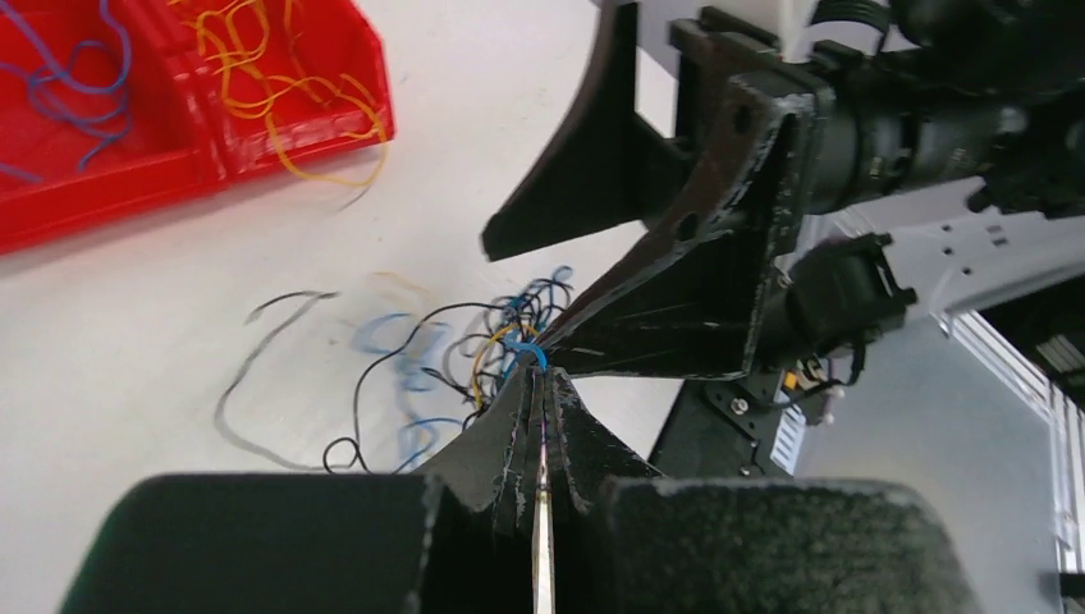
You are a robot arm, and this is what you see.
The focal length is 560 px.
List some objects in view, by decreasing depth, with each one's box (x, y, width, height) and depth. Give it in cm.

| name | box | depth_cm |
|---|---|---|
| yellow wire | [183, 0, 205, 188] | 39.1 |
| red plastic bin | [0, 0, 395, 252] | 32.7 |

